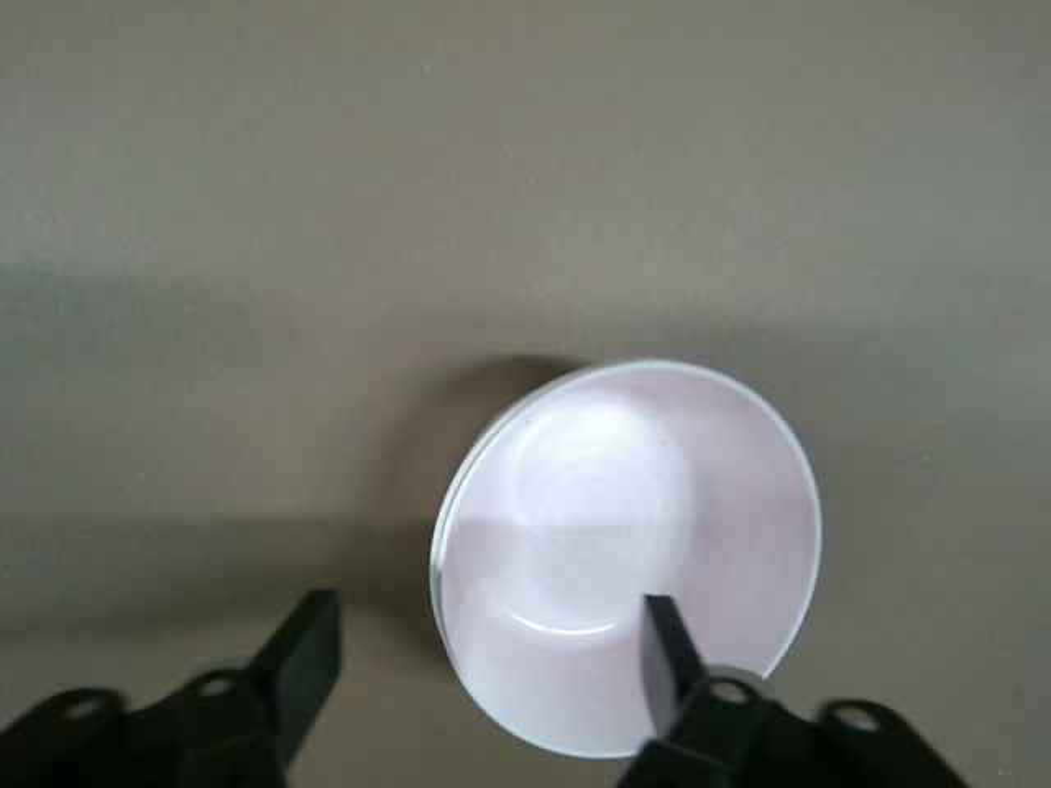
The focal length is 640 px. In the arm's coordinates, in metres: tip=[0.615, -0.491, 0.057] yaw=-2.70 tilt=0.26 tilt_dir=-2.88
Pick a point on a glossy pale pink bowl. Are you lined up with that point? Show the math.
Glossy pale pink bowl: pixel (633, 480)
Where the gripper would land: (471, 592)
Offset right in the picture: about 0.057 m
Offset up in the picture: about 0.027 m
Picture right, in the arm's axes = (cos(yaw), sin(yaw)) = (cos(-2.70), sin(-2.70)) = (-0.904, -0.427)
Picture up, in the arm's axes = (-sin(yaw), cos(yaw)) = (0.427, -0.904)
Move = offset right * picture right + offset up * picture up = 0.057 * (-0.904, -0.427) + 0.027 * (0.427, -0.904) = (-0.040, -0.049) m
New position = tip + move = (0.615, -0.491) + (-0.040, -0.049) = (0.575, -0.540) m
Length of the move = sqrt((-0.040)^2 + (-0.049)^2) = 0.063 m
Lined up (within 0.02 m)? 0.063 >= 0.02, so no
